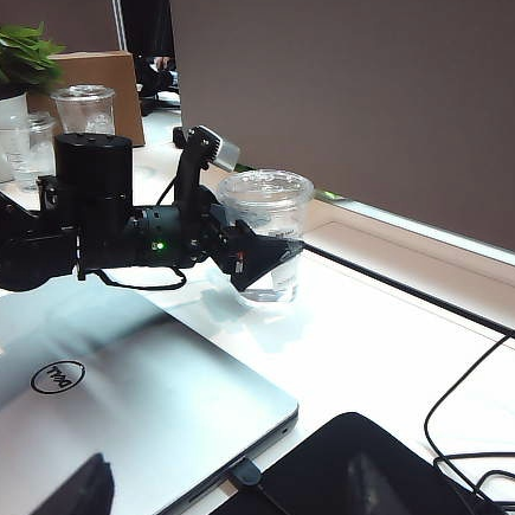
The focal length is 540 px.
Suppose two grippers wait at opposite side edges of the image. Which one, left or right, has the shorter reach to the round Dell logo? -> left
Which half of a mirrored copy of this photo contains the laptop, left or right? -> right
If the image gets a direction arrow showing which way the gripper must move to reach the round Dell logo, does it point left or right? -> left
